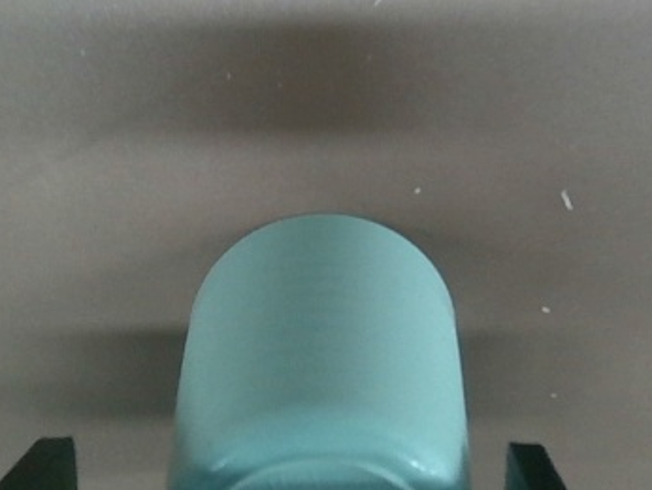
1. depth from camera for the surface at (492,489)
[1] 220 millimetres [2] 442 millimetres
[1] 220 millimetres
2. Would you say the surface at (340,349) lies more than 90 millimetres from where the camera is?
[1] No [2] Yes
[2] Yes
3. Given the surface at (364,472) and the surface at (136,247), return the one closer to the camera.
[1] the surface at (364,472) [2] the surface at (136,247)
[1] the surface at (364,472)
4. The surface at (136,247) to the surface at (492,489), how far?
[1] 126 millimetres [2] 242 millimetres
[1] 126 millimetres
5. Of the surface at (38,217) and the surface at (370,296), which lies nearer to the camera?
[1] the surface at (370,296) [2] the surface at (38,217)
[1] the surface at (370,296)
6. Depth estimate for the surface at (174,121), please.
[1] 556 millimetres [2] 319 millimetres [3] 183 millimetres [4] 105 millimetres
[3] 183 millimetres
